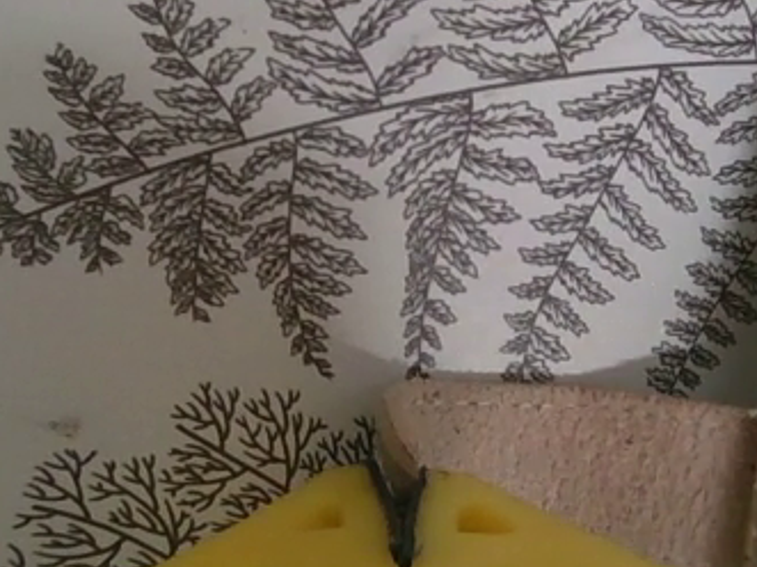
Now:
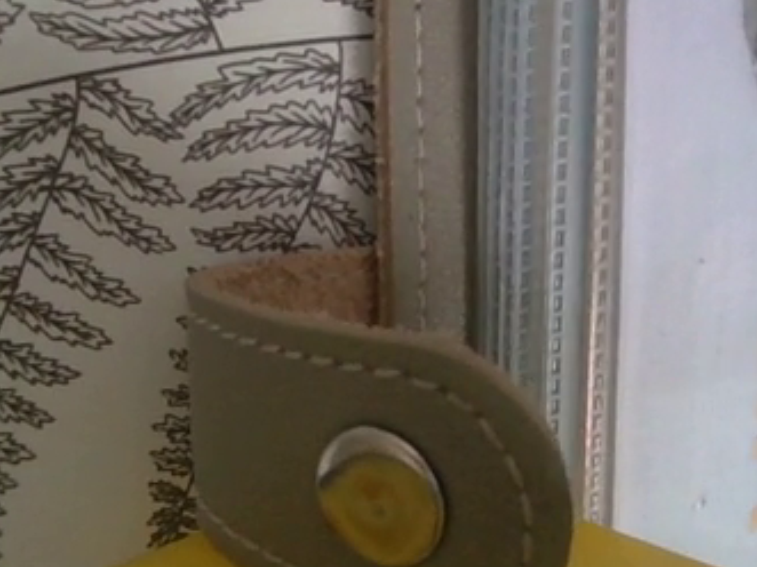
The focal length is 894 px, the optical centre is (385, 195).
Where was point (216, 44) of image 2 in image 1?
[755, 55]
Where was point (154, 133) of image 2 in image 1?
[701, 118]
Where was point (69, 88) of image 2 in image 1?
[653, 74]
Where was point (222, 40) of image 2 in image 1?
out of view
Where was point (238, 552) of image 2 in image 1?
on the gripper
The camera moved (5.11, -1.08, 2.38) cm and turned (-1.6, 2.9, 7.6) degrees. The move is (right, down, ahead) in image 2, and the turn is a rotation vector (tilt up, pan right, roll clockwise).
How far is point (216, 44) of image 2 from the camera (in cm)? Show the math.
Match in image 1: (755, 55)
Lens distortion: small
Corrected for the turn = (755, 55) rotated by (1.6, -2.9, -7.6) degrees = (682, -12)
Disparity in x = 682 − 216 = 466 px
Pixels from centre = 682 − 385 = 297 px
Depth = (focal length × move right − pixels from centre × move ahead) / disparity = (894 × 5.11 − 297 × 2.38) / 466 = (4568.34 − 706.86) / 466 = 3861.48 / 466 = 8.3 cm
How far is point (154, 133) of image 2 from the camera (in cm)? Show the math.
Match in image 1: (701, 118)
Lens distortion: small
Corrected for the turn = (701, 118) rotated by (1.6, -2.9, -7.6) degrees = (638, 57)
Disparity in x = 638 − 154 = 484 px
Pixels from centre = 638 − 385 = 253 px
Depth = (focal length × move right − pixels from centre × move ahead) / disparity = (894 × 5.11 − 253 × 2.38) / 484 = (4568.34 − 602.14) / 484 = 3966.2 / 484 = 8.2 cm
